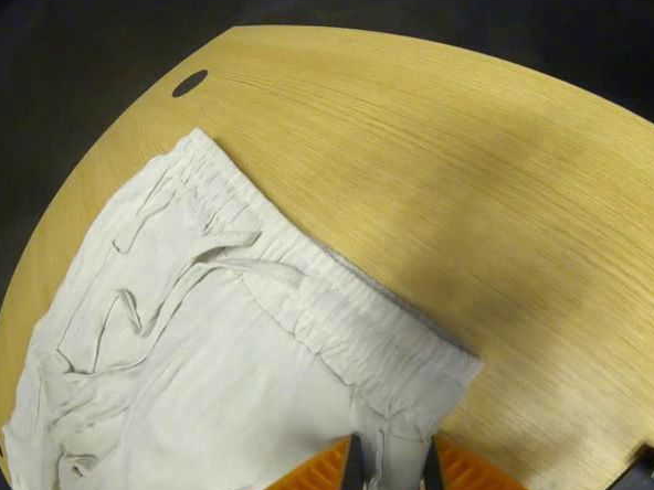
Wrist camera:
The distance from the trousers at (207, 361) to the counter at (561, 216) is 21 centimetres.
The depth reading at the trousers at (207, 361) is 18 centimetres.
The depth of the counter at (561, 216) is 15 centimetres.
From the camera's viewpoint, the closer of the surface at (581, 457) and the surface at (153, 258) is the surface at (581, 457).
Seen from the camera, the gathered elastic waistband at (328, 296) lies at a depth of 17 centimetres.
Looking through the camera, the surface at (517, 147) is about 18 centimetres away.
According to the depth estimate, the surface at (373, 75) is 26 centimetres from the camera.
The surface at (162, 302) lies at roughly 22 centimetres from the camera.
